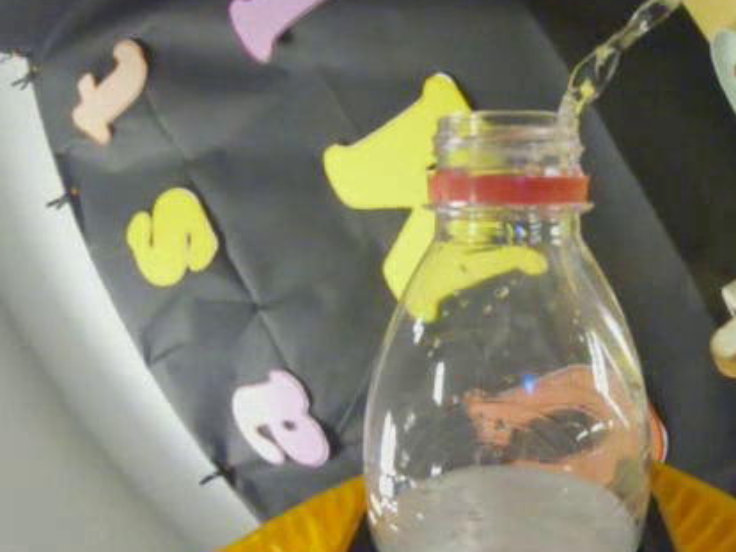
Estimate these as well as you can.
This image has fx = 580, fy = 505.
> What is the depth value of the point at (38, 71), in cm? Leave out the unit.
134.0
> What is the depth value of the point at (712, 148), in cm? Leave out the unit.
66.3
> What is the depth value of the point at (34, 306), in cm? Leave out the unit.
145.0
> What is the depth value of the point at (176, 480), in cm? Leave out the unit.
156.0
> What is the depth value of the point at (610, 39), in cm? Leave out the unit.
68.8
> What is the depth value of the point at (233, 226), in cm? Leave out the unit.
112.9
